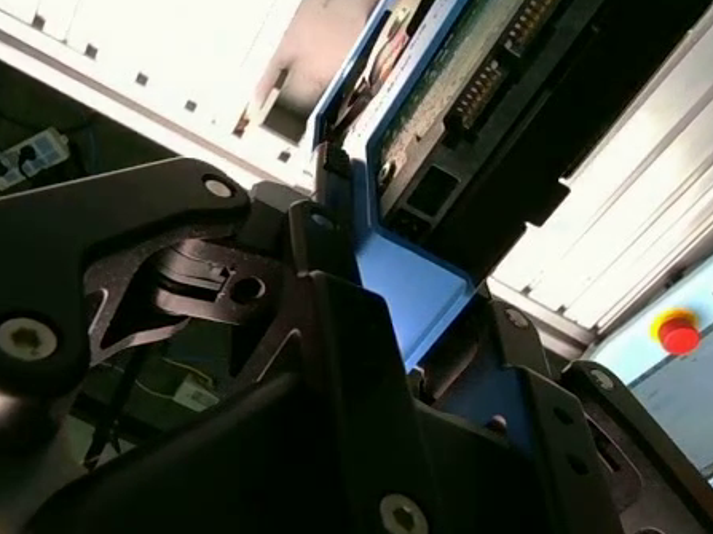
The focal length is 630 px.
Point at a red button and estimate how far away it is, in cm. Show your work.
Pixel: (680, 335)
Edges: (668, 319), (690, 352)
Size in the image = √((690 - 668)² + (352 - 319)²) = 40 px
Physical size ≈ 3.1 cm
Distance = focal length · physical size / size in the image = 630 · 3.1 / 40 = 48.8 cm
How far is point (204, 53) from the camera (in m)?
0.46
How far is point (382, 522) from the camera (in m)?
0.07
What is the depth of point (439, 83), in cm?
13.8
